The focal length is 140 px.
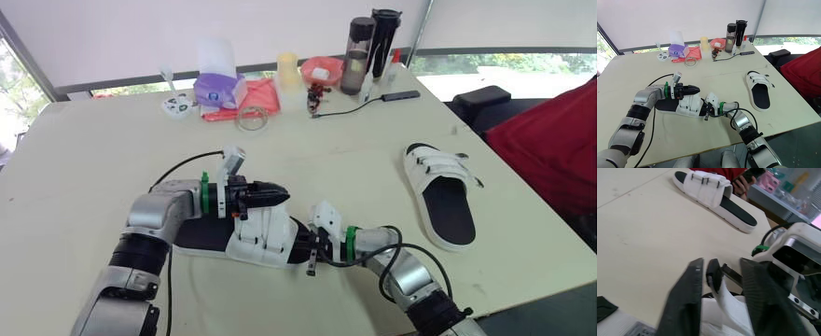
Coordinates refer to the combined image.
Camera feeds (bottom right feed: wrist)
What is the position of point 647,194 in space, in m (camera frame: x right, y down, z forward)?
(-0.126, -0.117, 0.275)

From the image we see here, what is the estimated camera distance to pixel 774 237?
22.4 cm

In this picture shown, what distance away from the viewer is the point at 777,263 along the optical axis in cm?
17.0

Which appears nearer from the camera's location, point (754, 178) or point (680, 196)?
point (680, 196)

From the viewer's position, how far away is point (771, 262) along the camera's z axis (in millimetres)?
171

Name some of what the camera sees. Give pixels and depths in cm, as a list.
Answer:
- strap [706, 189]: 33.4 cm

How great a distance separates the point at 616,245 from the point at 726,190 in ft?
1.060

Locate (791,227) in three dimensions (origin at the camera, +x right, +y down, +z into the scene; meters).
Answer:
(0.082, -0.025, 0.136)

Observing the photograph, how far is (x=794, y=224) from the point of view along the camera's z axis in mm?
135

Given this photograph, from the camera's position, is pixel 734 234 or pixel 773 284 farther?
pixel 734 234

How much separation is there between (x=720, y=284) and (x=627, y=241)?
0.479 ft

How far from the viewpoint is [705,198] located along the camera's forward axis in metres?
0.342

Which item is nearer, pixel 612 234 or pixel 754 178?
pixel 612 234

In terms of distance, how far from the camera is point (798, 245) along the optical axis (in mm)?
125

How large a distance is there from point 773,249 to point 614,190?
0.271 meters

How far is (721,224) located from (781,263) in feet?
0.651

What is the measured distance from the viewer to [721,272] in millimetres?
97

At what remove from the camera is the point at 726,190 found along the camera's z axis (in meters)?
0.390
